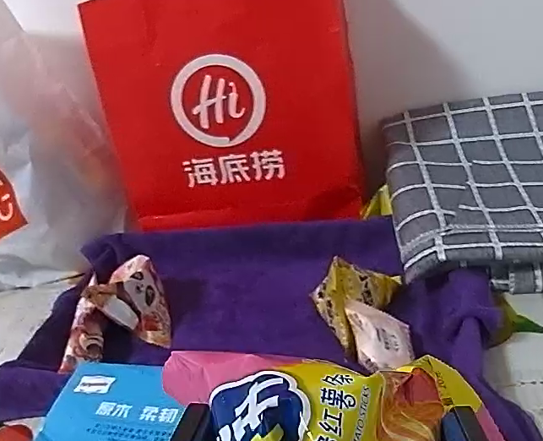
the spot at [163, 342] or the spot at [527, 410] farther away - the spot at [163, 342]
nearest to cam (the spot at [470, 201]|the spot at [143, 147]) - the spot at [470, 201]
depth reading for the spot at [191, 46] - 426 millimeters
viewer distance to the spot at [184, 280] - 480 millimeters
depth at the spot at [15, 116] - 448 millimeters
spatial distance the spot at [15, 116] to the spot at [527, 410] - 487 millimeters
